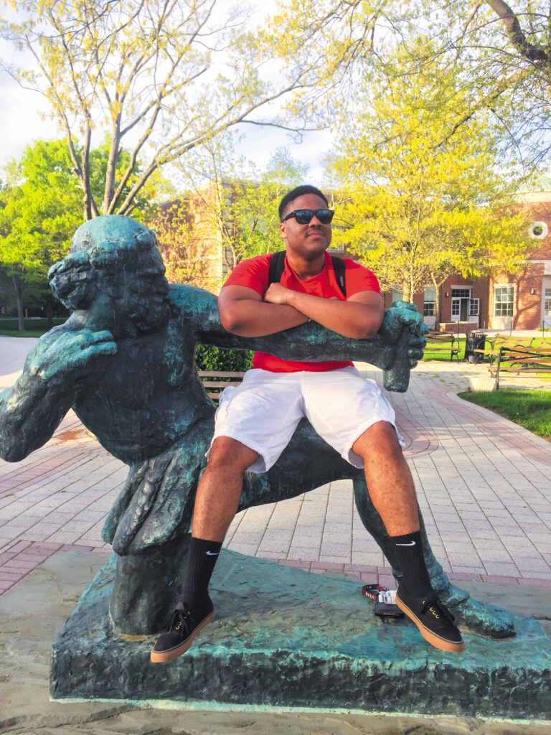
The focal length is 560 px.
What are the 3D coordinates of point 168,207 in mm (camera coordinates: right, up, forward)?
(-4901, 7326, 25516)

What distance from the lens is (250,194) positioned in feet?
50.8

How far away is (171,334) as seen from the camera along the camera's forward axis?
202cm

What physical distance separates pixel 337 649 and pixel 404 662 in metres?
0.22

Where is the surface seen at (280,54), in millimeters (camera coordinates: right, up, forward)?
(63, 4253, 7602)

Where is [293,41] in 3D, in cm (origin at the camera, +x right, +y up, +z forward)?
(25, 449, 771)

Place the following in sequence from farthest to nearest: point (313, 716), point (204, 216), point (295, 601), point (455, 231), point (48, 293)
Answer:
1. point (48, 293)
2. point (455, 231)
3. point (204, 216)
4. point (295, 601)
5. point (313, 716)

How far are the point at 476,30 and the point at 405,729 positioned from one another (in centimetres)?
910

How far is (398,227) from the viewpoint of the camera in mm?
18234

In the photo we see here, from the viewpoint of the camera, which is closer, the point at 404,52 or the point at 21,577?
the point at 21,577

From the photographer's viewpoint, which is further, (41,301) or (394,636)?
(41,301)

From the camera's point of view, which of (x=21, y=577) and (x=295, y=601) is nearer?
(x=295, y=601)

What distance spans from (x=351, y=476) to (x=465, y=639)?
706mm

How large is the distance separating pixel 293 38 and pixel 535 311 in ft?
98.0

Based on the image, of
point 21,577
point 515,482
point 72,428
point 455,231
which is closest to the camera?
point 21,577

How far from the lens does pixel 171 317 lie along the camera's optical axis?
2039 millimetres

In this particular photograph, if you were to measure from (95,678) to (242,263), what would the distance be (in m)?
1.56

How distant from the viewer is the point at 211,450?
1.87 m

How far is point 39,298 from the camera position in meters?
32.3

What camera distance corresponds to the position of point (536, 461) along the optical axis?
20.0ft

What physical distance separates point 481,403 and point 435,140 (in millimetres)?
6590

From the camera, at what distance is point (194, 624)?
5.84ft

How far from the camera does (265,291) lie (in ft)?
6.68
